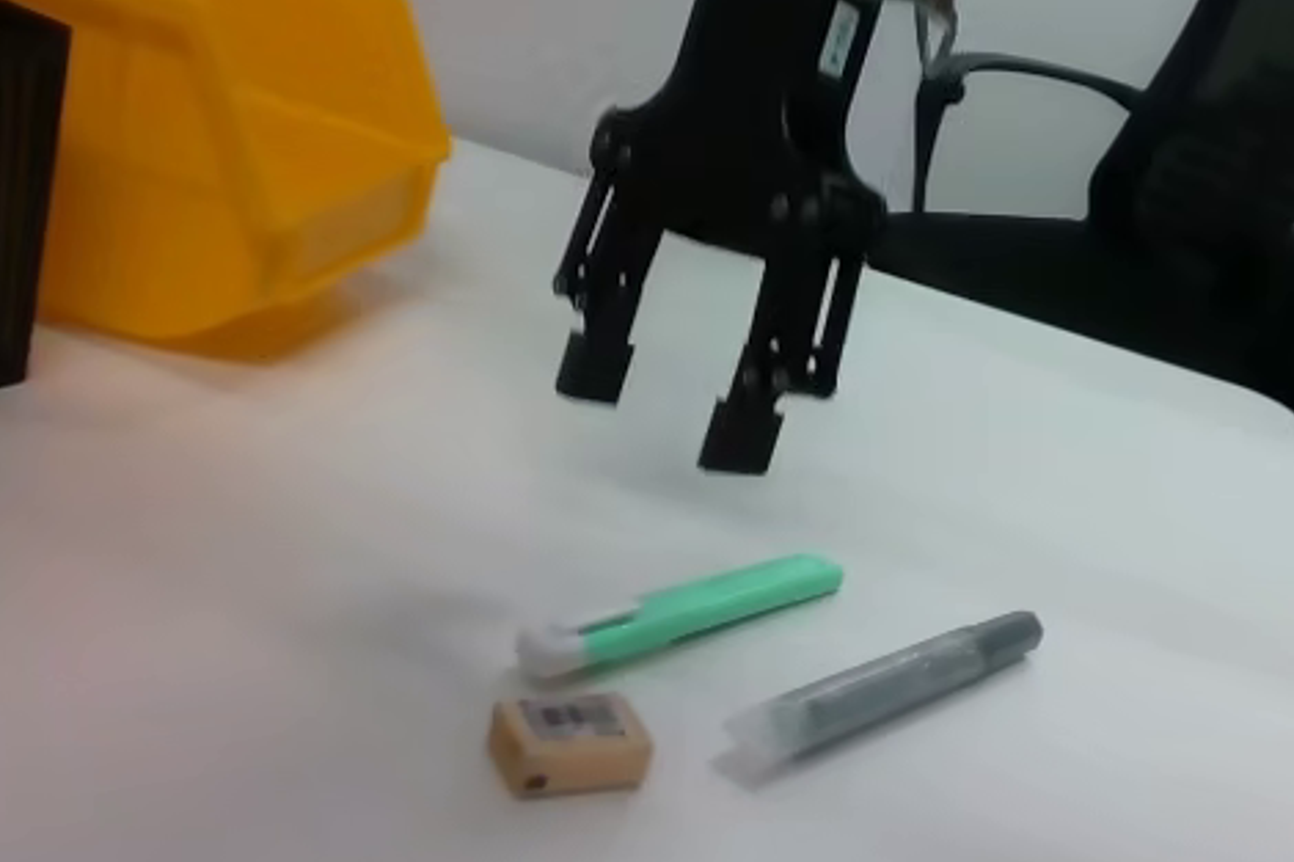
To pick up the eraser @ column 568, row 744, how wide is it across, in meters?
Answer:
approximately 0.022 meters
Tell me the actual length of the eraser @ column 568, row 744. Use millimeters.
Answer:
approximately 36 millimeters
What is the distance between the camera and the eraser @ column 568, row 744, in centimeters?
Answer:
approximately 37.1 centimeters
